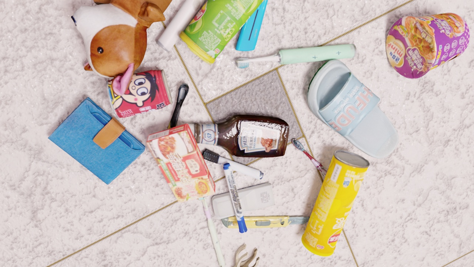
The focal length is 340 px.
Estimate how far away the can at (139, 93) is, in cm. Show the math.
Edges: (109, 100), (168, 86)
True span across the line of sight ≈ 10.0 cm
Apparent span = sqrt((168 - 109)^2 + (100 - 86)^2) = 61 px
Depth = focal length * true span / apparent span = 340 * 10.0 / 61 = 55.7 cm
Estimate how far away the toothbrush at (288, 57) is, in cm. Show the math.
Edges: (236, 61), (355, 50)
True span across the line of sight ≈ 21.7 cm
Apparent span = sqrt((355 - 236)^2 + (61 - 50)^2) = 120 px
Depth = focal length * true span / apparent span = 340 * 21.7 / 120 = 61.5 cm
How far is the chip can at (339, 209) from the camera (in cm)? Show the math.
Edges: (354, 153), (313, 253)
True span across the line of sight ≈ 21.8 cm
Apparent span = sqrt((354 - 313)^2 + (253 - 153)^2) = 108 px
Depth = focal length * true span / apparent span = 340 * 21.8 / 108 = 68.6 cm
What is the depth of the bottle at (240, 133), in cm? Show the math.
Edges: (194, 136), (288, 136)
True span across the line of sight ≈ 17.6 cm
Apparent span = 288 - 194 = 94 px
Depth = focal length * true span / apparent span = 340 * 17.6 / 94 = 63.7 cm
